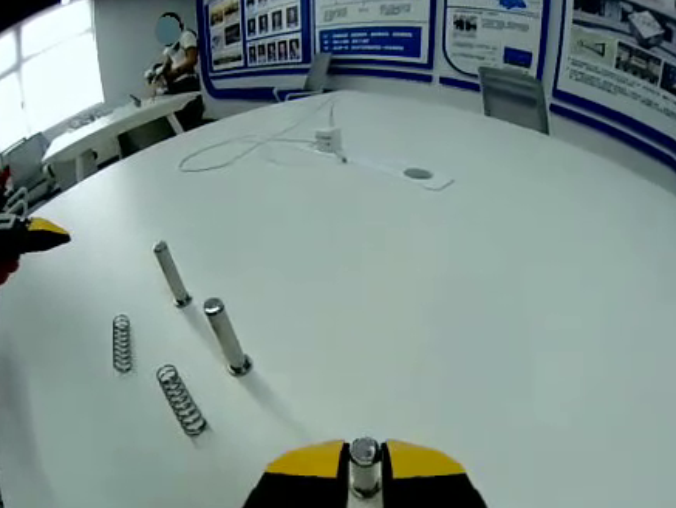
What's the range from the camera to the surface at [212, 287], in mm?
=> It's about 268 millimetres away.
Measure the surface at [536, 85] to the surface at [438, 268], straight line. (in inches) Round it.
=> That's roughly 60 inches.
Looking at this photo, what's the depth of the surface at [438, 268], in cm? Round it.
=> Around 27 centimetres.
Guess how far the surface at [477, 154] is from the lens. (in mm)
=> I'd estimate 529 millimetres.
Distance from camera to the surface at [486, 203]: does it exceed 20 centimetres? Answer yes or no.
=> Yes.
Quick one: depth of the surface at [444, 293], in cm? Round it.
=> I'd estimate 25 centimetres.
